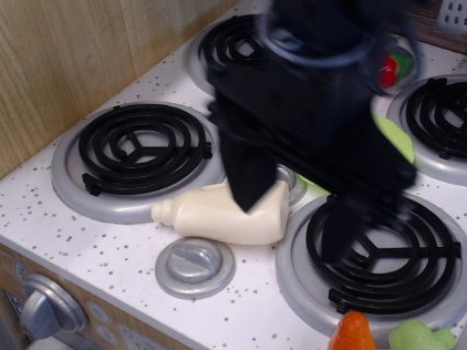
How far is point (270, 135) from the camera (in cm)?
29.0
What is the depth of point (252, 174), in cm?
31.3
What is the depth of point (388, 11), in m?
0.22
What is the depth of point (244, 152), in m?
0.29
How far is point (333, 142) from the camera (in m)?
0.27
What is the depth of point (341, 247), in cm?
29.1
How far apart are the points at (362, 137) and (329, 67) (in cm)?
4.8
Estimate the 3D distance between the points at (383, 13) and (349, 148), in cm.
6.0
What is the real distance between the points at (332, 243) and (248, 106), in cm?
6.9
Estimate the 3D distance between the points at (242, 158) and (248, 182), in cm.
2.0
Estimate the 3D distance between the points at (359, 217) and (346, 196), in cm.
1.0
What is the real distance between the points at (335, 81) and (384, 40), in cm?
3.5
